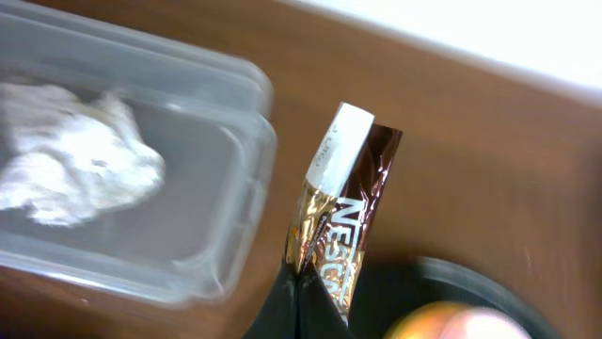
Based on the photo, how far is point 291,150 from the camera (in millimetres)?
339

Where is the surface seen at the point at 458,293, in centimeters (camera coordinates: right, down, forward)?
(15.4, 12.1, 29.8)

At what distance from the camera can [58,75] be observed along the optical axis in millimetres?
334

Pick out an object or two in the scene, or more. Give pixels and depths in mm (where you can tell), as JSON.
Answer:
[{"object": "crumpled napkin", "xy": [75, 169], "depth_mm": 288}, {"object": "brown wrapper", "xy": [337, 240]}, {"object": "clear box", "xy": [246, 179]}, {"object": "wooden table", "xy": [470, 151], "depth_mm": 360}]

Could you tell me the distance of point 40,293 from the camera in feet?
0.892

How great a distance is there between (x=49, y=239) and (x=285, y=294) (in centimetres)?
31.5

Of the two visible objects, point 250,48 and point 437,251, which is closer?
point 437,251

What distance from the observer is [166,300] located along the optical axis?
27.9 cm

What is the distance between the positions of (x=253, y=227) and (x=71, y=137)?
198 mm

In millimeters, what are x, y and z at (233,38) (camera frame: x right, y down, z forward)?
(-85, -165, 382)

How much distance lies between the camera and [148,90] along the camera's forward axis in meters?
0.338

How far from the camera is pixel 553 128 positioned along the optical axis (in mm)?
383

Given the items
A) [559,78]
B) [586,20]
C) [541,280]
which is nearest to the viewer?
[541,280]

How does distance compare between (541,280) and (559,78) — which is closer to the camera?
(541,280)

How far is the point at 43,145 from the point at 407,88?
0.400 metres

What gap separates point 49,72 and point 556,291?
59.2 cm

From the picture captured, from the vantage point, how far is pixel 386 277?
11.86 inches

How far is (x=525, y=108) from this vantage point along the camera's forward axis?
1.274ft
